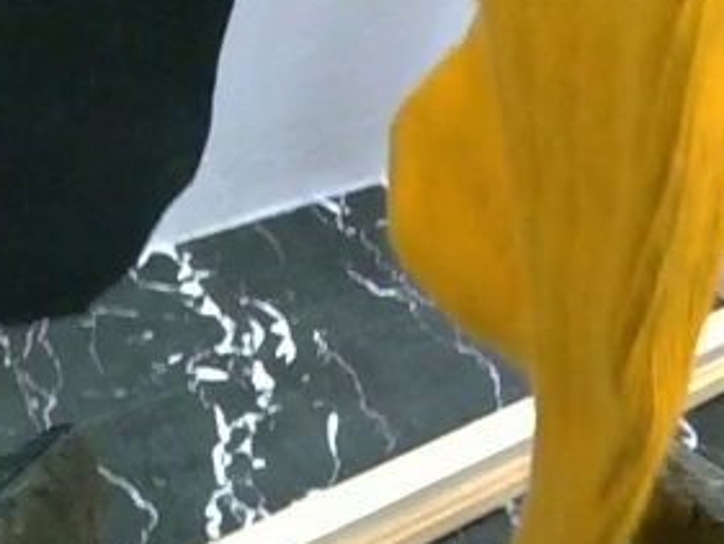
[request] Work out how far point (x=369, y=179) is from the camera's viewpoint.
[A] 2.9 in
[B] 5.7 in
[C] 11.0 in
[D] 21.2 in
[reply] [D] 21.2 in
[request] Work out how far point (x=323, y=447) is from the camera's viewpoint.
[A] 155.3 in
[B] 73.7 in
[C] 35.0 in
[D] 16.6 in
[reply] [D] 16.6 in
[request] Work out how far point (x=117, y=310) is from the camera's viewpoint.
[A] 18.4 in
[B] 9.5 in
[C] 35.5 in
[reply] [A] 18.4 in
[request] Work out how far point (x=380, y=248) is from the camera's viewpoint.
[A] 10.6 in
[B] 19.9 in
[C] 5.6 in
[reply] [B] 19.9 in
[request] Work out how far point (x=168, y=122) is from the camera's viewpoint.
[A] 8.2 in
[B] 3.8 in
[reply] [A] 8.2 in
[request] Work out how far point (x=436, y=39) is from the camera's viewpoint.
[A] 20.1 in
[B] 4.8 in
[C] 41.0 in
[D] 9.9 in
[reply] [A] 20.1 in
